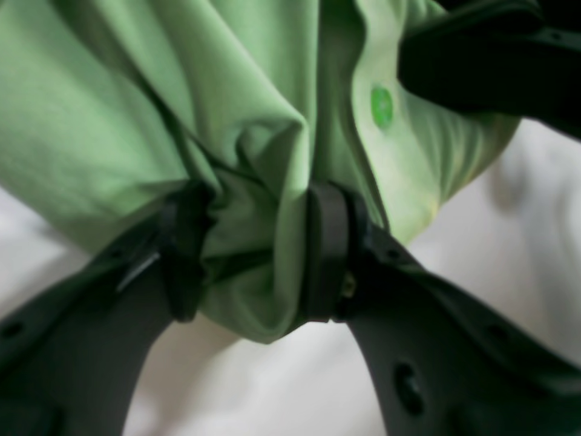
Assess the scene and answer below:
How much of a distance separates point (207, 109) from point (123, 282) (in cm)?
6.1

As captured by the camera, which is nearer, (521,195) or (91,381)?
(91,381)

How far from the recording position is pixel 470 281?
0.16 metres

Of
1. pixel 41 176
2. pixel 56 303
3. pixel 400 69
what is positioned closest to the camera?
pixel 56 303

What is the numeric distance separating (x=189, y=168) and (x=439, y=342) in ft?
0.29

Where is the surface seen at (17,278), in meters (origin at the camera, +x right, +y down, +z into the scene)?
(-0.090, 0.020, 0.100)

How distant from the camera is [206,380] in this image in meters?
0.12

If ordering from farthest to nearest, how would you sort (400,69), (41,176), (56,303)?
1. (400,69)
2. (41,176)
3. (56,303)

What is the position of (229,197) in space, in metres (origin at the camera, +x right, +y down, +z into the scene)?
(-0.022, -0.007, 0.113)

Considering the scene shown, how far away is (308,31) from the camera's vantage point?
0.425ft

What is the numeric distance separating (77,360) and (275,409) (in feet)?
0.30

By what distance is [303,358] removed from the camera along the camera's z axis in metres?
0.14

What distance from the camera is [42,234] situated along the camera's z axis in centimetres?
10.1

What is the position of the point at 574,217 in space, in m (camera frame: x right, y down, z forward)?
(0.147, 0.000, 0.183)

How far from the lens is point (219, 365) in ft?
0.40

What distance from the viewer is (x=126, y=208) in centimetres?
10.3

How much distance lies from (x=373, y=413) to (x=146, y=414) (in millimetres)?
93

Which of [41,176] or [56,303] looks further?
[41,176]

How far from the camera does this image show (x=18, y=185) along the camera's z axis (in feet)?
0.31

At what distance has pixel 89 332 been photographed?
6.3 cm

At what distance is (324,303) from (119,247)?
56mm

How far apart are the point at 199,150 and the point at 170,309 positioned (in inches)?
2.09
